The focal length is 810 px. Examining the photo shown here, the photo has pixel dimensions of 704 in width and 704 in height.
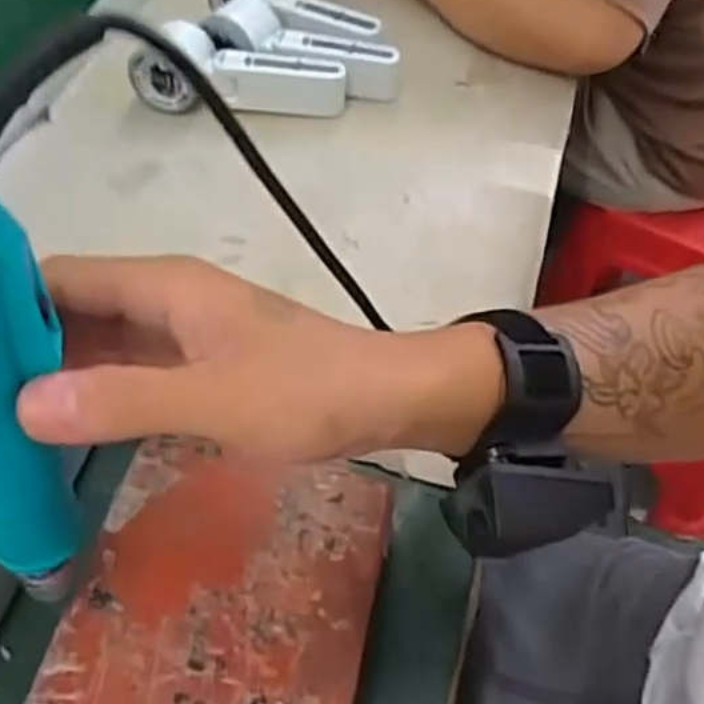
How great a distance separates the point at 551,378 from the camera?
12.70 inches

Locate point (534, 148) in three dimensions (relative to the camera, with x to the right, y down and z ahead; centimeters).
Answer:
(14.3, -16.0, 63.3)

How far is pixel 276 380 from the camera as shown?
0.267 m

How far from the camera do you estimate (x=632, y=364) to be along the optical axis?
0.349 meters

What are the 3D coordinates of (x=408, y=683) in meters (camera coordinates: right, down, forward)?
(0.026, 0.153, 0.393)

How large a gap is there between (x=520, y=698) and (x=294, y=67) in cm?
47.2

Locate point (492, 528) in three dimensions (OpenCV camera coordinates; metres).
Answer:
(0.052, 0.065, 0.312)

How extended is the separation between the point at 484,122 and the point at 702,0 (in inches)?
11.87

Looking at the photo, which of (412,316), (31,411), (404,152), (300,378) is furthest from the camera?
(404,152)

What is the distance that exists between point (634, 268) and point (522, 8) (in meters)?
0.442

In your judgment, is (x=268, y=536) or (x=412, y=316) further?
(x=412, y=316)

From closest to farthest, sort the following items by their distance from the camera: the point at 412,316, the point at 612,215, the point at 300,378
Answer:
the point at 300,378 → the point at 412,316 → the point at 612,215

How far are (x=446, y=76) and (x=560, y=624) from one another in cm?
43.1

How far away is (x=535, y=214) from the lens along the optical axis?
57.7 cm

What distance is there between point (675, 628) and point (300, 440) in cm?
34.5

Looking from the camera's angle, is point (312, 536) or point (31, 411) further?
point (312, 536)

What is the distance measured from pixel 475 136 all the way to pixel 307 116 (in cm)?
13.6

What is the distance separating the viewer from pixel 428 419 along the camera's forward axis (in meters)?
0.307

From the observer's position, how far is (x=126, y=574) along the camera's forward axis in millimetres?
373

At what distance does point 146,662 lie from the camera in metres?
0.353

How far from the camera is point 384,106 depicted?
0.658 meters

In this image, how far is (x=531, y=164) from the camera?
2.034 feet

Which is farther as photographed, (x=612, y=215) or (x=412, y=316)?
(x=612, y=215)
